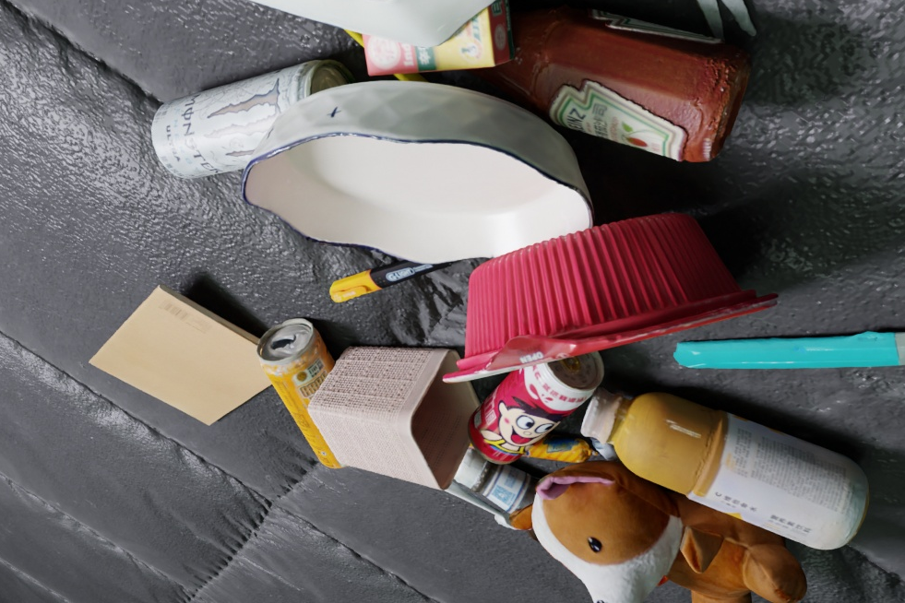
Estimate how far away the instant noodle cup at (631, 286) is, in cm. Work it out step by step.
Endpoints: (444, 379), (777, 297)
Physical size ≈ 20.1 cm
Size in pixels = √((777 - 444)² + (379 - 297)²) = 343 px
Focal length ≈ 850 px
Depth = focal length × physical size / size in pixels = 850 × 20.1 / 343 = 49.8 cm
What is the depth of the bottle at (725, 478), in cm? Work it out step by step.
Endpoints: (587, 406), (864, 517)
Physical size ≈ 21.3 cm
Size in pixels = √((864 - 587)² + (517 - 406)²) = 298 px
Depth = focal length × physical size / size in pixels = 850 × 21.3 / 298 = 60.8 cm
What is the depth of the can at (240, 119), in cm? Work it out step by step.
Endpoints: (151, 136), (351, 79)
Physical size ≈ 14.0 cm
Size in pixels = √((351 - 151)² + (136 - 79)²) = 208 px
Depth = focal length × physical size / size in pixels = 850 × 14.0 / 208 = 57.2 cm
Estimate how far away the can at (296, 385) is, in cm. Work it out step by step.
Endpoints: (270, 329), (342, 467)
Physical size ≈ 14.2 cm
Size in pixels = √((342 - 270)² + (467 - 329)²) = 156 px
Depth = focal length × physical size / size in pixels = 850 × 14.2 / 156 = 77.4 cm
